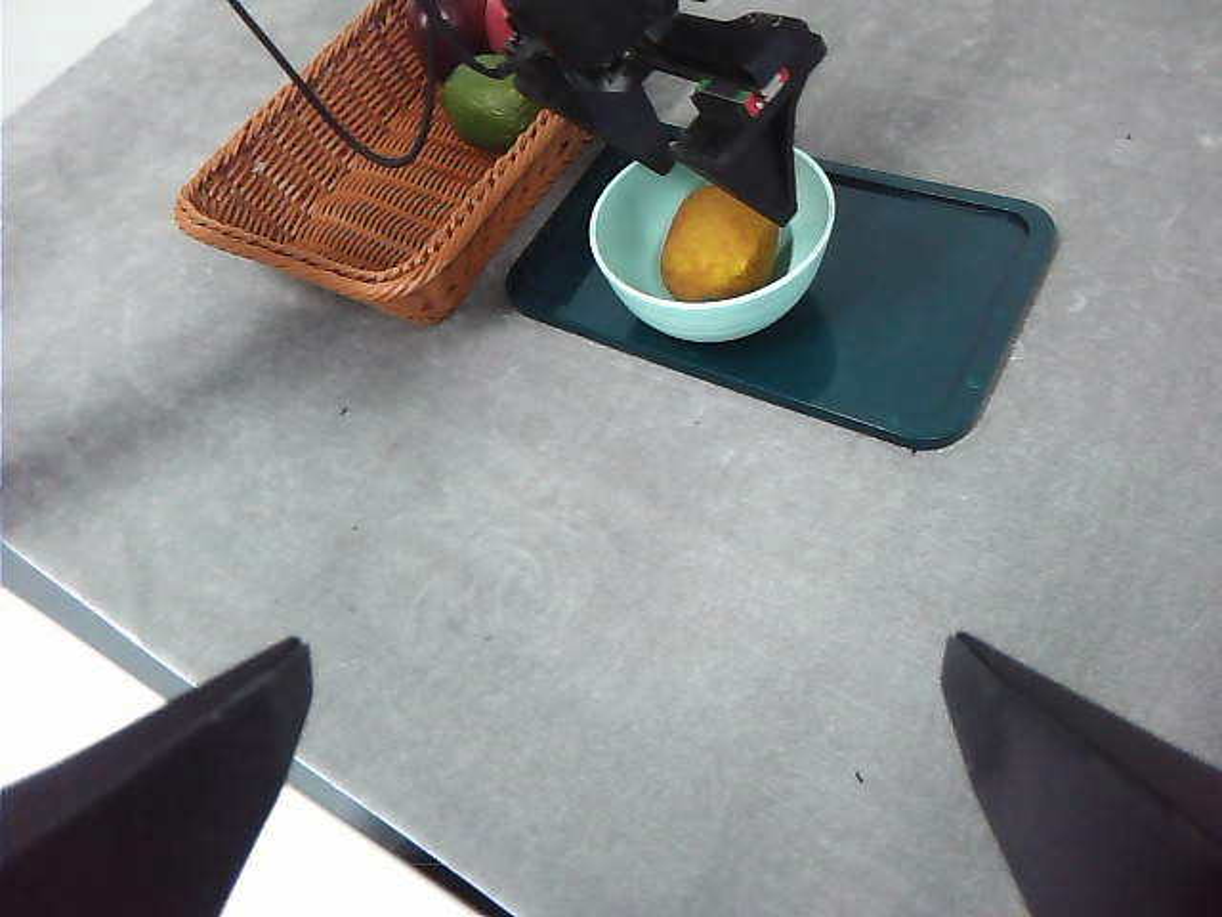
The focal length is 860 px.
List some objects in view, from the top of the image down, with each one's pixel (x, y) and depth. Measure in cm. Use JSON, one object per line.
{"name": "green avocado", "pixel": [487, 113], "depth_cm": 50.7}
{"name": "brown wicker basket", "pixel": [285, 191], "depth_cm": 54.3}
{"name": "light green bowl", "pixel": [631, 220], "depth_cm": 45.0}
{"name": "dark green tray", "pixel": [921, 295], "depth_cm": 44.2}

